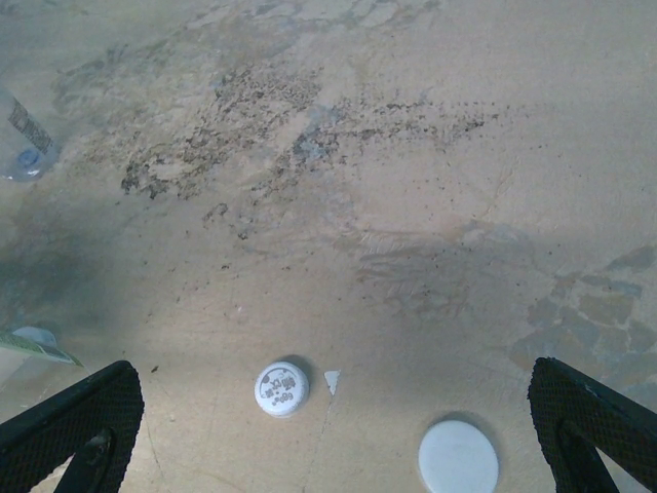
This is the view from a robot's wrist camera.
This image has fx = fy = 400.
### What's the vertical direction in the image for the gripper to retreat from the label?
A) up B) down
B)

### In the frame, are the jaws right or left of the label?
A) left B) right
B)

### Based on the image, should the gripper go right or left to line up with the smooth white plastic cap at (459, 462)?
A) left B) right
B)

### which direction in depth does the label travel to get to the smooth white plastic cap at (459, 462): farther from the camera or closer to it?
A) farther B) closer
B)

